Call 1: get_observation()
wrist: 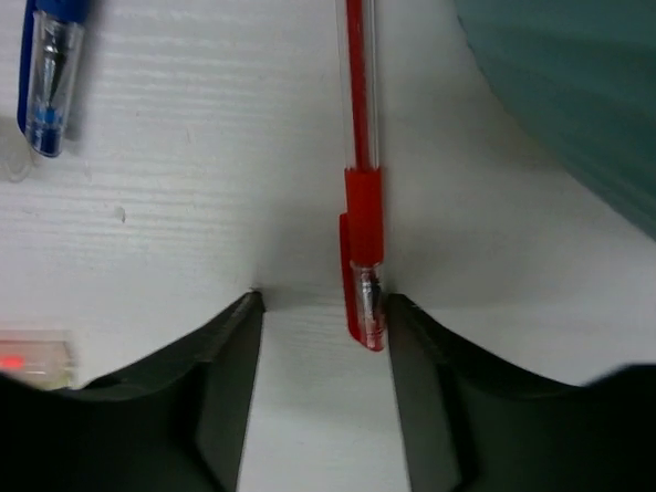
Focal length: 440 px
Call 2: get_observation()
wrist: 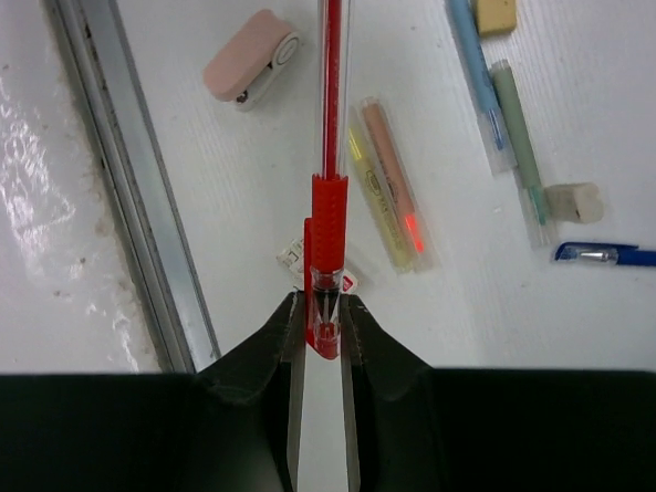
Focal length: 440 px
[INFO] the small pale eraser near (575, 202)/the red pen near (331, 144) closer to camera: The red pen
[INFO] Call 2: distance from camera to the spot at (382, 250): 0.299 metres
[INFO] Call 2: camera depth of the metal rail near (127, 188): 0.325 metres
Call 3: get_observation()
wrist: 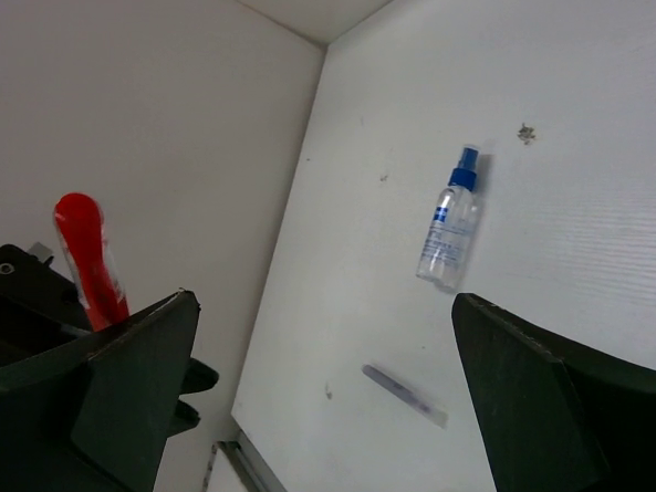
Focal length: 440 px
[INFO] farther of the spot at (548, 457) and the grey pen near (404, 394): The grey pen near (404, 394)
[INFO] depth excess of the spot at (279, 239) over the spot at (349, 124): 0.116 metres
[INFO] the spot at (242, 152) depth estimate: 0.755 metres
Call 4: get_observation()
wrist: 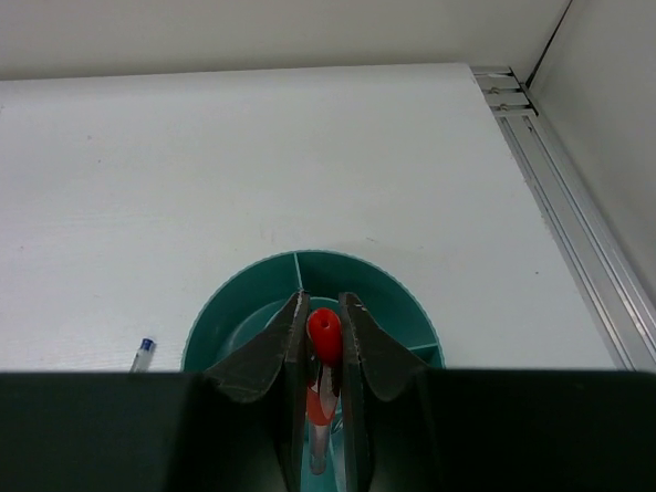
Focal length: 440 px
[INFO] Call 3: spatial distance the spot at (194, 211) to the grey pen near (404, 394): 0.466 metres
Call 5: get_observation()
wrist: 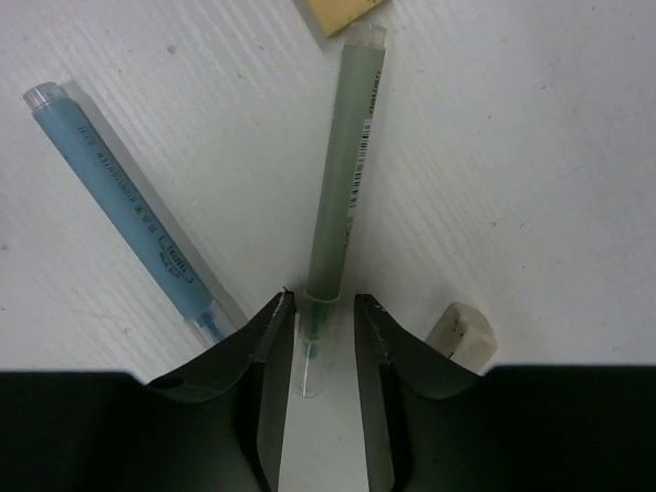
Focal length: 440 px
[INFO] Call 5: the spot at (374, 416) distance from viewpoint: 0.087 metres
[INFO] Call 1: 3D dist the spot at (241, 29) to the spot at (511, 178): 0.085 metres
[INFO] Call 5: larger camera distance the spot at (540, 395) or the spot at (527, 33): The spot at (527, 33)
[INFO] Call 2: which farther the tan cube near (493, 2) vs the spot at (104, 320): The spot at (104, 320)
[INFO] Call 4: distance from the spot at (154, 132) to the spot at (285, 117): 0.136 metres
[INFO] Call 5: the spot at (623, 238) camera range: 0.140 metres
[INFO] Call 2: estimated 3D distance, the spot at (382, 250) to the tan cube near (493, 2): 0.167 metres
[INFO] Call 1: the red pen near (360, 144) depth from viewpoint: 0.120 metres
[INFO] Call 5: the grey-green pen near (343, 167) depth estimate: 0.125 metres
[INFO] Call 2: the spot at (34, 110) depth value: 0.324 metres
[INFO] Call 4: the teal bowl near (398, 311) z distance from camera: 0.286 metres
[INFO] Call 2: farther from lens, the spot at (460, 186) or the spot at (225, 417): The spot at (460, 186)
